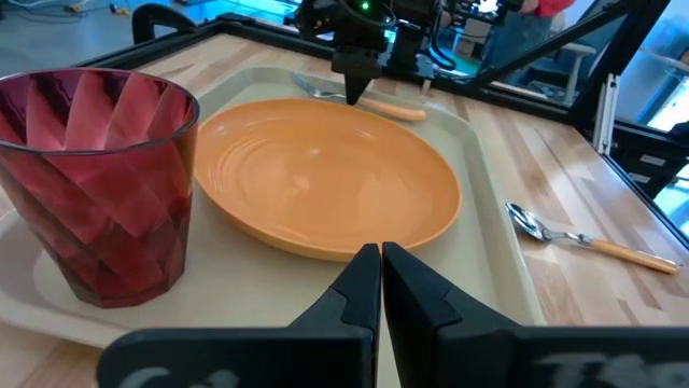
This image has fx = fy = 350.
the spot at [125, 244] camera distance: 0.17 meters
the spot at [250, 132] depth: 0.36 meters
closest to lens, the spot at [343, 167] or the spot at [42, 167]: The spot at [42, 167]
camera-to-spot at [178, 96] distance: 0.19 meters
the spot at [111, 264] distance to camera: 0.18 meters
